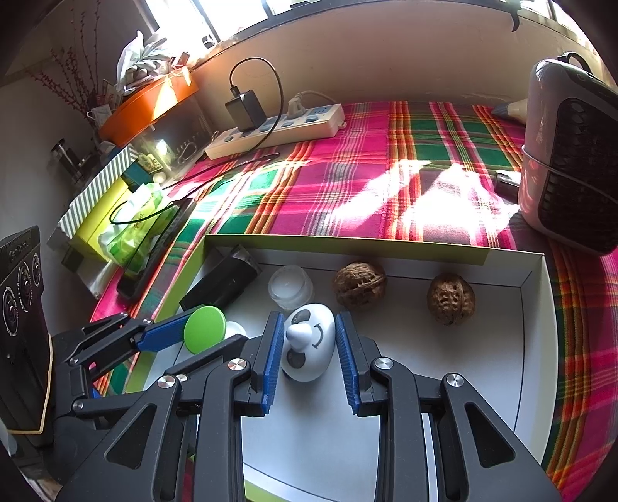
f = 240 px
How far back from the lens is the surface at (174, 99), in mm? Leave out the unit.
352
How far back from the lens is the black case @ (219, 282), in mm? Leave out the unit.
157
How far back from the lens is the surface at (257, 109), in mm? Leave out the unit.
332
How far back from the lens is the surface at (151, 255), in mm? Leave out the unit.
272
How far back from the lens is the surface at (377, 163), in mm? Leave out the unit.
222
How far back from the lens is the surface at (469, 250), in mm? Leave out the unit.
102
